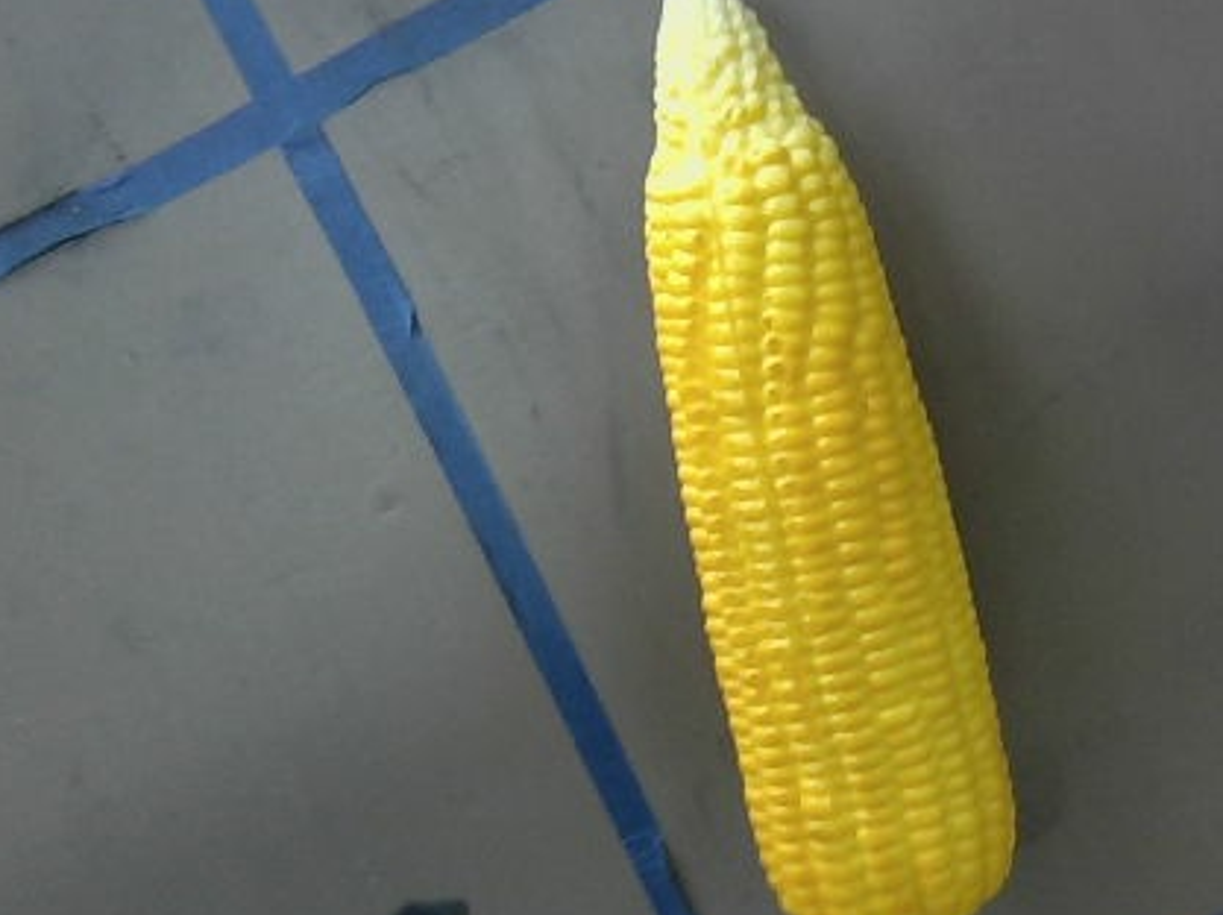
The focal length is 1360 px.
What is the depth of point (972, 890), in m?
0.25
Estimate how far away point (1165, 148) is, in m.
0.26
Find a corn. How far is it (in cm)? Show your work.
Pixel: (816, 511)
Edges: (680, 487), (929, 431)
Size in the image = sqrt((929 - 680)^2 + (487 - 431)^2) = 255 px
True size ≈ 4.7 cm
Depth = focal length * true size / size in the image = 1360 * 4.7 / 255 = 25.1 cm
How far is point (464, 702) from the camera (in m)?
0.30
